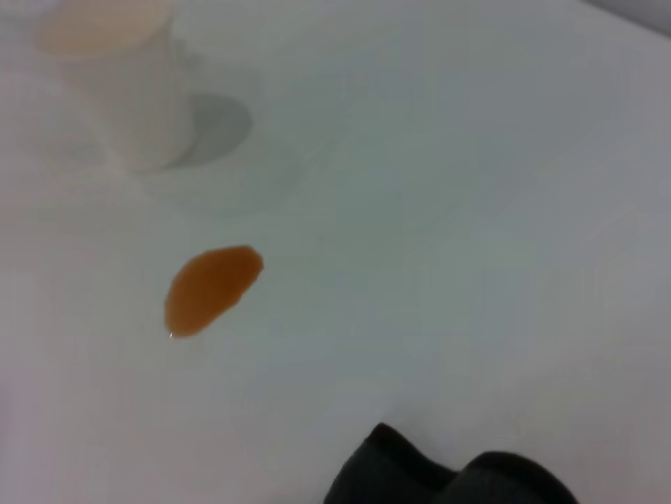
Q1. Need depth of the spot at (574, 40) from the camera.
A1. 40.8 centimeters

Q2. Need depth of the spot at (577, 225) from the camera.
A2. 30.9 centimeters

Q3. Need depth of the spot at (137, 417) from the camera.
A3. 26.6 centimeters

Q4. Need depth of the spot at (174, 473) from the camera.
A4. 24.9 centimeters

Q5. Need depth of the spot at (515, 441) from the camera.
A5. 24.2 centimeters

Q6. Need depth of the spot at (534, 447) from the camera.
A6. 24.0 centimeters

